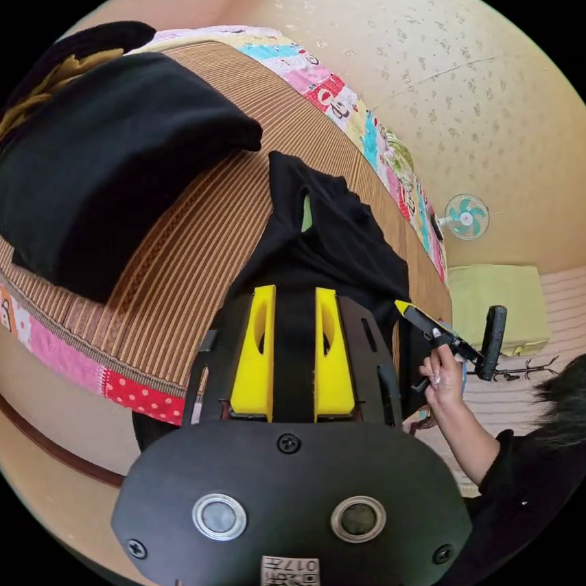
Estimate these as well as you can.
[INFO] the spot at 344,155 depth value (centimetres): 55.5
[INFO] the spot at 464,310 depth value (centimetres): 172.0
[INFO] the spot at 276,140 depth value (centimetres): 36.9
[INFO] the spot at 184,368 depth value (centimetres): 21.8
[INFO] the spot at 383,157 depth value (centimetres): 87.3
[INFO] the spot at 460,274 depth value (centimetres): 187.3
